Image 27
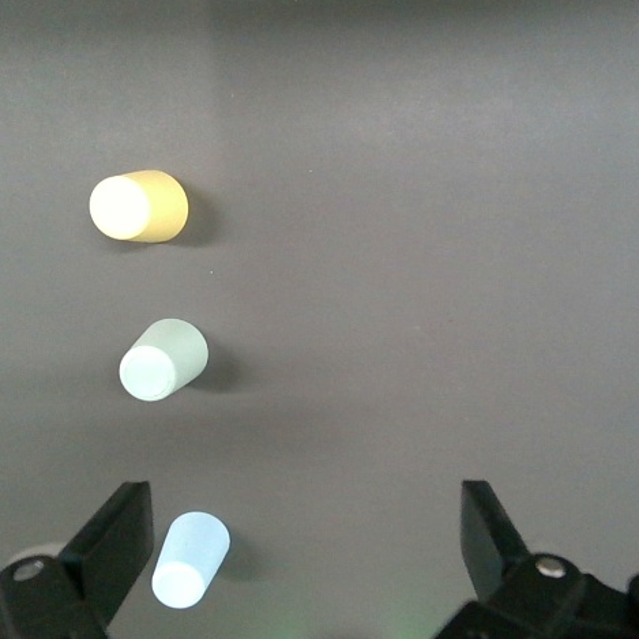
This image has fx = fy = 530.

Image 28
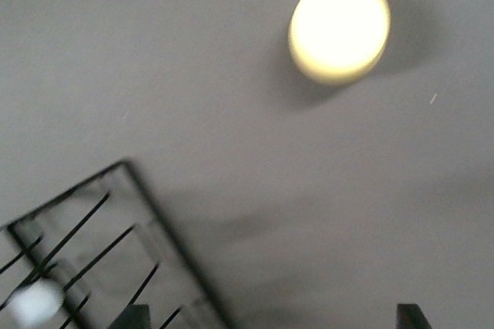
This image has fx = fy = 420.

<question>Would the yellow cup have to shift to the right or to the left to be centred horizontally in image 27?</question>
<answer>right</answer>
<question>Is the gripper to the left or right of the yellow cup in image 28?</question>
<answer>left</answer>
